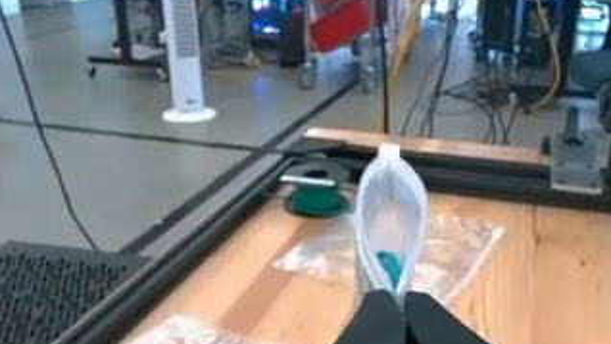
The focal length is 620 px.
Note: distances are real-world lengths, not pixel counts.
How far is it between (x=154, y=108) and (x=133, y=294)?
335.6 cm

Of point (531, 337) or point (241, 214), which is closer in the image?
point (531, 337)

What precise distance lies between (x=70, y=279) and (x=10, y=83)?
3.988 m

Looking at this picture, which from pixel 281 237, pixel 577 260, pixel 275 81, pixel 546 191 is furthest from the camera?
pixel 275 81

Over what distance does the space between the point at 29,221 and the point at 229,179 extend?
30.91 inches

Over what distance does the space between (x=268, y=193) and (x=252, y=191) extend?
0.069 feet

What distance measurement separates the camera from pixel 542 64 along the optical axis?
343.3cm

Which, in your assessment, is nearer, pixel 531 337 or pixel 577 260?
pixel 531 337

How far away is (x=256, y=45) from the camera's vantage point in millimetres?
4351

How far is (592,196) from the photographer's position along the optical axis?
1.995 feet

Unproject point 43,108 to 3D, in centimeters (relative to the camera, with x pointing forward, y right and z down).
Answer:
(373.2, -151.5, -36.1)

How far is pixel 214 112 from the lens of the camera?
3.601 metres

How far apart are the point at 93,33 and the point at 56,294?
4.891 meters

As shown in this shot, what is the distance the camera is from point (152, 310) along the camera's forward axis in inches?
18.45

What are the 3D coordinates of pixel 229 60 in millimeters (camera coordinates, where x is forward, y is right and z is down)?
(4376, -513, -757)

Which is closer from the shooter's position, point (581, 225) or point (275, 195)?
point (581, 225)

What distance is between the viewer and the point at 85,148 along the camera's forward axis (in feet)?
10.058

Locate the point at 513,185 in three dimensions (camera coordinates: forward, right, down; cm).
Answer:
(64.3, 21.9, 1.4)

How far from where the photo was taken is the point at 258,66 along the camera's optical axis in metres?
4.609

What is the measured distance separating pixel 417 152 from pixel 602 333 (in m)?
0.346

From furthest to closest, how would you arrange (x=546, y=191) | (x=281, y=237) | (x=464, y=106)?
(x=464, y=106), (x=546, y=191), (x=281, y=237)

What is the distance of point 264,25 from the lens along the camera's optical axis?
4284mm

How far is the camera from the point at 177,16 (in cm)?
327.1
